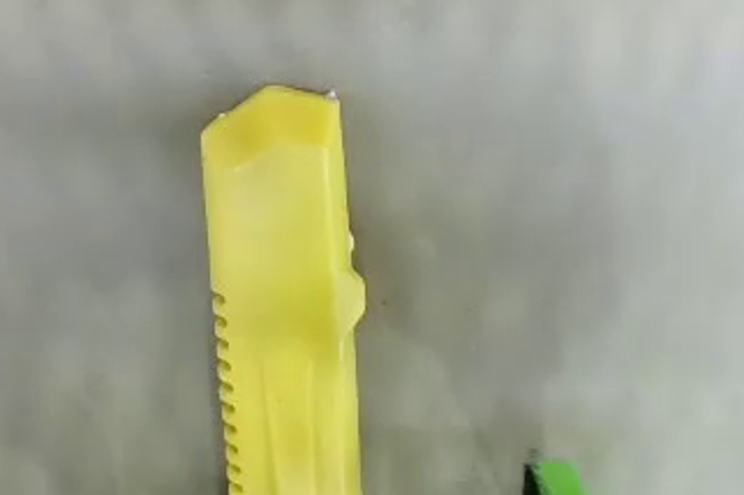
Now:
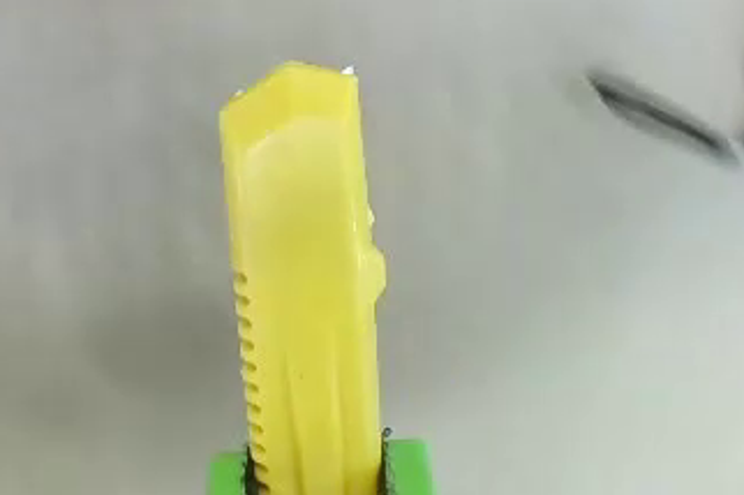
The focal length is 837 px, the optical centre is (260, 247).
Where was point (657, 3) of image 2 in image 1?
out of view
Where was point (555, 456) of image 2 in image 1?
out of view
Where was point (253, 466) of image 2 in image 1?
on the gripper
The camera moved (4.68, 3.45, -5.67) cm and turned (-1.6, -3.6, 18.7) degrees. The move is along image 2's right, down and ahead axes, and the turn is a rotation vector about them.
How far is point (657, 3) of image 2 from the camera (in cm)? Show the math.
In image 1: out of view, so can't triangulate
Depth by eye ≈ 18.9 cm
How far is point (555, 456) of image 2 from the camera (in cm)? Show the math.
In image 1: out of view, so can't triangulate
Depth by eye ≈ 24.1 cm
